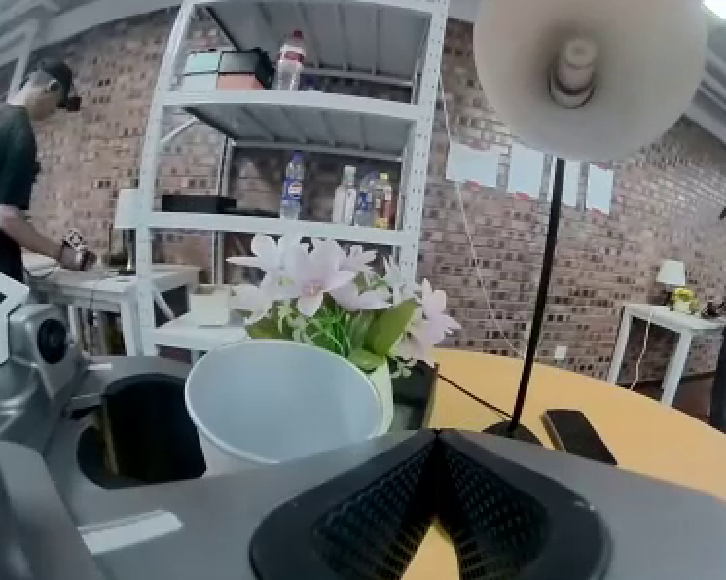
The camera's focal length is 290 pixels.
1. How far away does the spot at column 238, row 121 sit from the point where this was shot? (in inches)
The depth is 45.6 inches.
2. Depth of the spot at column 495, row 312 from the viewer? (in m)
Close to 1.564 meters.
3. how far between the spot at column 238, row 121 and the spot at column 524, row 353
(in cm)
About 194.5 centimeters.
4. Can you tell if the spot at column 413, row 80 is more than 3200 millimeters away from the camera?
no
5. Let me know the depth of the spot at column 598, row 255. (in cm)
Looks like 144.8 centimeters.
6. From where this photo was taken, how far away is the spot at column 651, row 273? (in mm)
Looks like 1436 millimeters.
